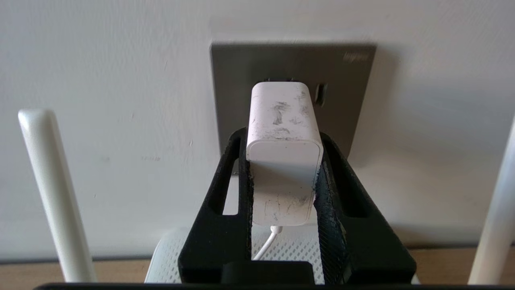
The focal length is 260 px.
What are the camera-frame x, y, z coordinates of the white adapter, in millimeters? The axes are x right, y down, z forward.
(11, 5, 103)

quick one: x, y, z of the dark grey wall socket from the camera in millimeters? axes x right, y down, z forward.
(59, -31, 158)

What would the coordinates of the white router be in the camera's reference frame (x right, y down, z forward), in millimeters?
(-74, 91, 216)

